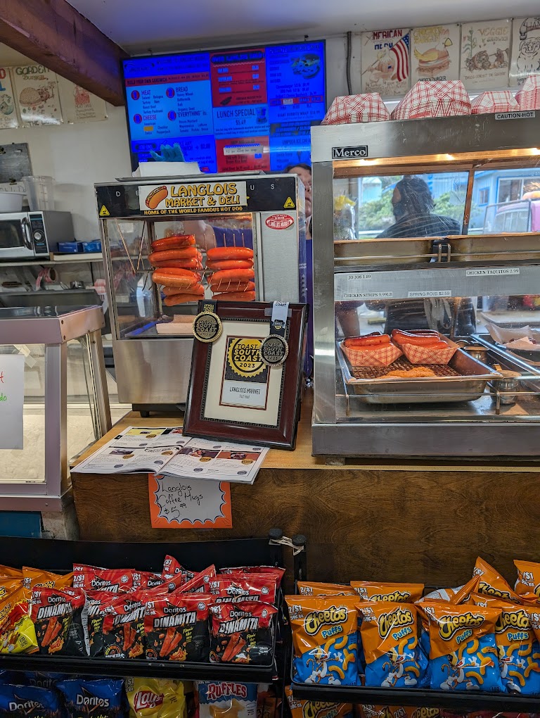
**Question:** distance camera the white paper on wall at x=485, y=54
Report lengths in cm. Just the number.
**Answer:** 309.9

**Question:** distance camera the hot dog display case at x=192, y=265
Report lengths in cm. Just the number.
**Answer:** 200.3

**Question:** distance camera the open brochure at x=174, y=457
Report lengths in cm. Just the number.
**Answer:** 169.0

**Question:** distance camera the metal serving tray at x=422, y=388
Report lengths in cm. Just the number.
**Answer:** 162.5

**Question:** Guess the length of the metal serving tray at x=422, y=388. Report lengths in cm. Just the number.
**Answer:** 36.9

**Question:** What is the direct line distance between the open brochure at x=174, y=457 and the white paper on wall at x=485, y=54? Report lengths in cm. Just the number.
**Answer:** 248.8

